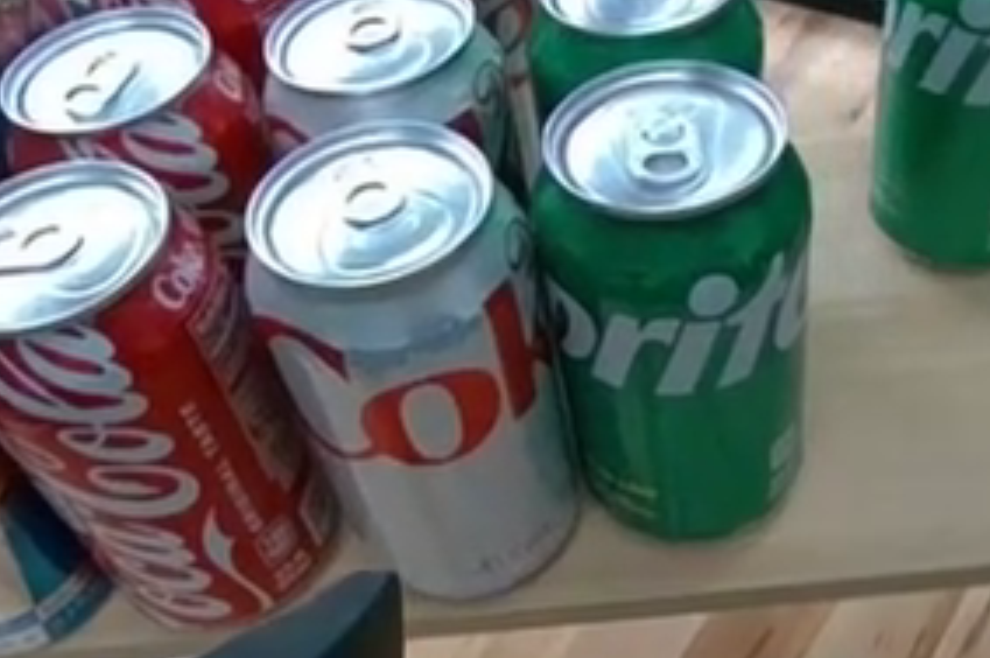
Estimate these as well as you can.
What is the longest measurement of the green can seen at (673,190)? Use m. Round it. Leave out the unit. -> 0.13
Do you know how wide the green can seen at (673,190) is? Use m. Round it. Leave out the unit. -> 0.06
The green can seen at (673,190) is how far from the camera? Use m. Round it. Leave out the unit. -> 0.24
